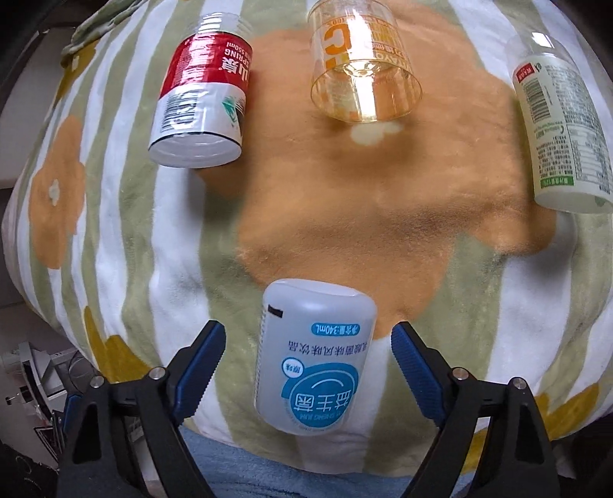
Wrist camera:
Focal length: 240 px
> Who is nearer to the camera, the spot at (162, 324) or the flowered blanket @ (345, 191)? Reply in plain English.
The flowered blanket @ (345, 191) is nearer.
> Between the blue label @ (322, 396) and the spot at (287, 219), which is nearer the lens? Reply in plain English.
The blue label @ (322, 396) is nearer the lens.
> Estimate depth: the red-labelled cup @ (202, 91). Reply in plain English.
Close to 3.8 inches.
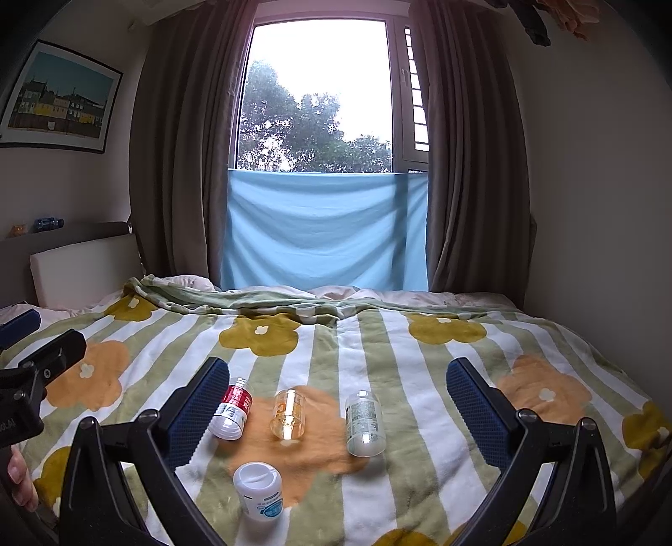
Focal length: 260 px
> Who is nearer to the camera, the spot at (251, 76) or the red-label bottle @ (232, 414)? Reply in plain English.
The red-label bottle @ (232, 414) is nearer.
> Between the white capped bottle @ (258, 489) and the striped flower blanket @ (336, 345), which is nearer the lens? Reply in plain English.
The white capped bottle is nearer the lens.
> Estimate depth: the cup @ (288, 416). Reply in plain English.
Close to 15.7 inches.
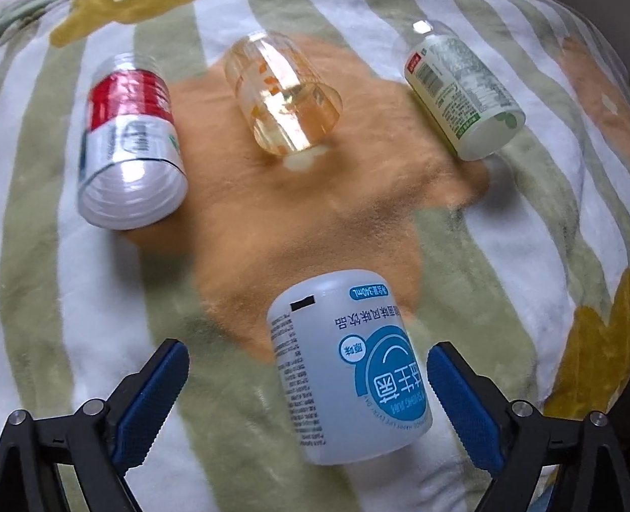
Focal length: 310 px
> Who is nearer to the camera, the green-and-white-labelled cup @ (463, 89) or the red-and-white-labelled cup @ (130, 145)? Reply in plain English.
The red-and-white-labelled cup is nearer.
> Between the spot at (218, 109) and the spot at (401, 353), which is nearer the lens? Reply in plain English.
The spot at (401, 353) is nearer the lens.
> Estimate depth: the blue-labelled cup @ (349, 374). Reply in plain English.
Close to 4.2 inches.
